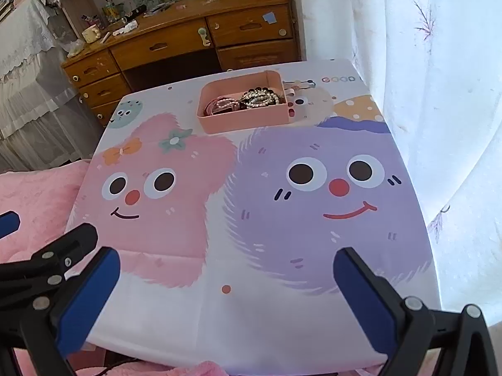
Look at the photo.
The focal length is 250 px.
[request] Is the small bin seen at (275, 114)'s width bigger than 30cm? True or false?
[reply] False
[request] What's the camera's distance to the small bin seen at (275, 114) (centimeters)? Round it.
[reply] 46
